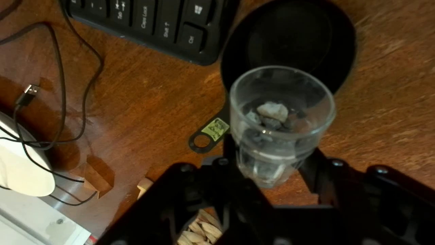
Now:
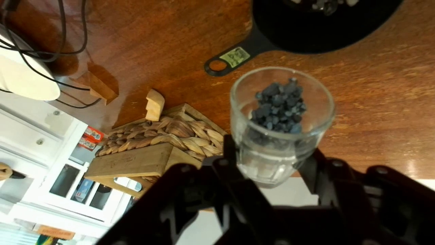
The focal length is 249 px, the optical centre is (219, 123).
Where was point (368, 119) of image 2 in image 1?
hidden
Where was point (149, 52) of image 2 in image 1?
[142, 137]
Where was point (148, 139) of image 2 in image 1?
hidden
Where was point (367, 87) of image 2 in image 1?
[362, 158]
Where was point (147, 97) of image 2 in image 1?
[139, 185]
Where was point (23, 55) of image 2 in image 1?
[25, 146]
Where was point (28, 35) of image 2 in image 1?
[37, 130]
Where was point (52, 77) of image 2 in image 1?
[50, 169]
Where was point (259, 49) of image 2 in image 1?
hidden
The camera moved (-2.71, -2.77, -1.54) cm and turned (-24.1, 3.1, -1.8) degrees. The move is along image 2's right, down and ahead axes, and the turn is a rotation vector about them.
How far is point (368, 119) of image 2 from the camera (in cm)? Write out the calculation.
In image 1: hidden, so can't triangulate
Estimated depth ≈ 30.4 cm
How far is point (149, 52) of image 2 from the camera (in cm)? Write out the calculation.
In image 1: (142, 137)
Lens distortion: small
Without the rotation = (142, 137) rotated by (24.1, -3.1, 1.8) degrees = (122, 24)
Disparity in y = 24 − 52 = -28 px
Pixels from centre = 24 − 123 = -99 px
Depth = (focal length × move down − pixels from centre × move ahead) / disparity = (249 × (-2.77) − (-99) × (-1.54)) / (-28) = (-689.73 − 152.46) / (-28) = -842.19 / (-28) = 30.1 cm
